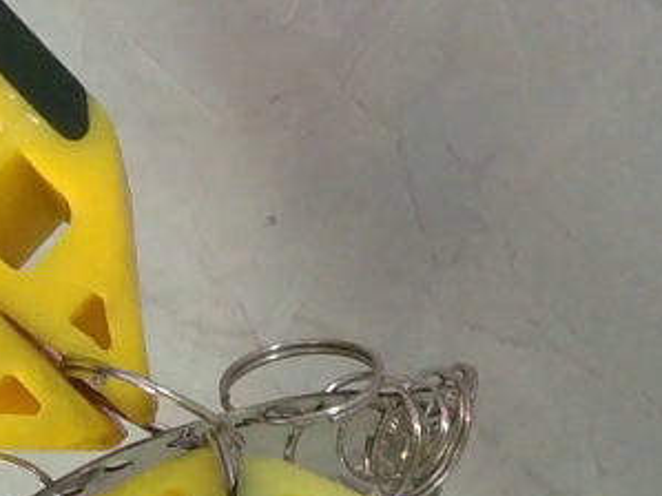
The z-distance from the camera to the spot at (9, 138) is 3.7 inches.
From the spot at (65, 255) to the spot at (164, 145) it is 10.4 inches.
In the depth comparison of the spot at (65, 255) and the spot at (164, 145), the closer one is the spot at (65, 255).
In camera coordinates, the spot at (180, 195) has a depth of 13.4 inches.
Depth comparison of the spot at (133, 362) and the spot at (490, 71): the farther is the spot at (490, 71).
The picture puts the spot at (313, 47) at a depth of 14.6 inches.
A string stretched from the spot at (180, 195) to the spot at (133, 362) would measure 9.6 inches.
